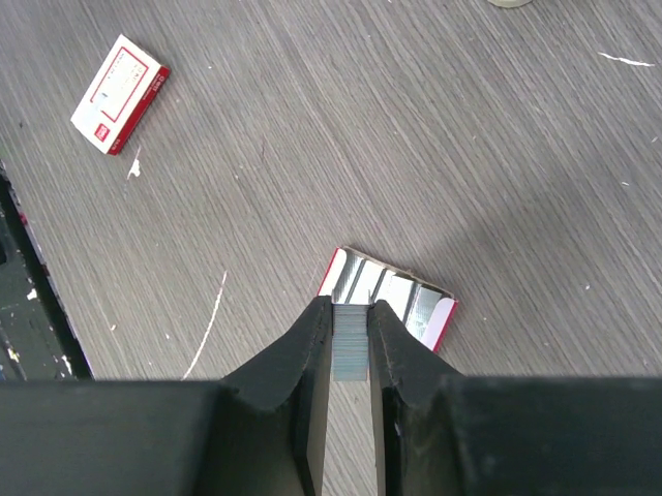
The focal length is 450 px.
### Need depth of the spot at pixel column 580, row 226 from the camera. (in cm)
The estimated depth of the spot at pixel column 580, row 226 from the camera is 21.7 cm.

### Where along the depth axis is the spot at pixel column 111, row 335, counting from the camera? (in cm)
In camera coordinates, the spot at pixel column 111, row 335 has a depth of 31.0 cm.

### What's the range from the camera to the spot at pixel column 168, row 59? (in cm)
The distance from the camera to the spot at pixel column 168, row 59 is 29.6 cm.

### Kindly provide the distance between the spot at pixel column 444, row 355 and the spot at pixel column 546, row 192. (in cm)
From the spot at pixel column 444, row 355 to the spot at pixel column 546, row 192 it is 10.1 cm.

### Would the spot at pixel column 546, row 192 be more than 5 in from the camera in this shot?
yes

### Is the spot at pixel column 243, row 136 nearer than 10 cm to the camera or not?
no

